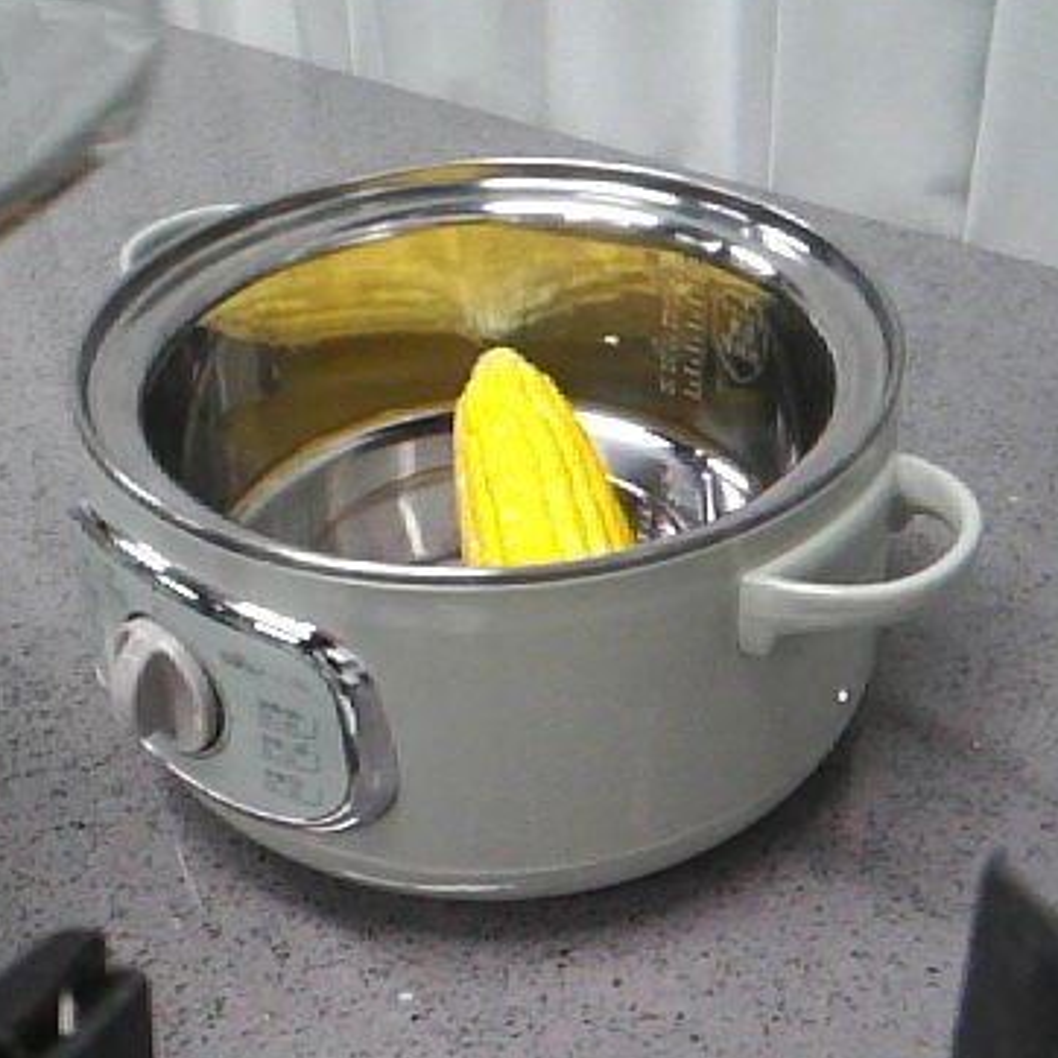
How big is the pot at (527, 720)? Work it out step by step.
Physical size ≈ 22.7 cm
Edge pixels: (93, 597), (927, 460)
Size in the image = √((927 - 93)² + (597 - 460)²) = 845 px
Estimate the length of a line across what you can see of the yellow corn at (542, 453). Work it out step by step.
Physical size ≈ 4.6 cm
Edge pixels: (455, 465), (597, 447)
Size in the image = √((597 - 455)² + (465 - 447)²) = 143 px
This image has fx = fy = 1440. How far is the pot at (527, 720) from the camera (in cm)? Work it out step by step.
Depth = focal length × physical size / size in the image = 1440 × 22.7 / 845 = 38.7 cm
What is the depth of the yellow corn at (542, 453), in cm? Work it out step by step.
Depth = focal length × physical size / size in the image = 1440 × 4.6 / 143 = 46.3 cm
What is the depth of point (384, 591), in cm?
33.3
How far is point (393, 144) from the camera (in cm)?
86.8
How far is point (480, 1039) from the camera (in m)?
0.39
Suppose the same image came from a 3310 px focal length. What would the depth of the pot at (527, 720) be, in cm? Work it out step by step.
Depth = focal length × physical size / size in the image = 3310 × 22.7 / 845 = 88.9 cm
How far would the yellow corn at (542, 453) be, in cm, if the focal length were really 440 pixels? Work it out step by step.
Depth = focal length × physical size / size in the image = 440 × 4.6 / 143 = 14.2 cm
